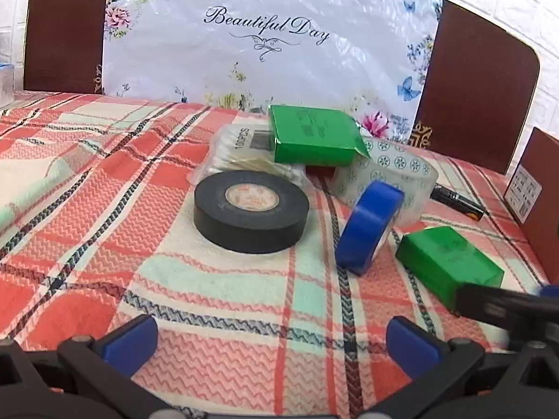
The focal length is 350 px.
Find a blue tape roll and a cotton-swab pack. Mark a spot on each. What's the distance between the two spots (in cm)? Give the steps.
Blue tape roll: at (368, 227), depth ≈ 17.3 cm
Cotton-swab pack: at (234, 152), depth ≈ 25.3 cm
Difference in the image plane ≈ 9.5 cm
Depth difference = 25.3 − 17.3 = 8.0 cm
Straight-line distance = √(difference in the image plane² + depth difference²) = √(9.5² + 8.0²) = 12.4 cm
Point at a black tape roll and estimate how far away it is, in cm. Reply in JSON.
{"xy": [252, 211], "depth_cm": 20.7}
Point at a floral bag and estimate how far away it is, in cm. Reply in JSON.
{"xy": [266, 33], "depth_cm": 39.8}
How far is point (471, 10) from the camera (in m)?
0.371
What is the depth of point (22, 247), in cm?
15.8
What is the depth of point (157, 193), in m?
0.228
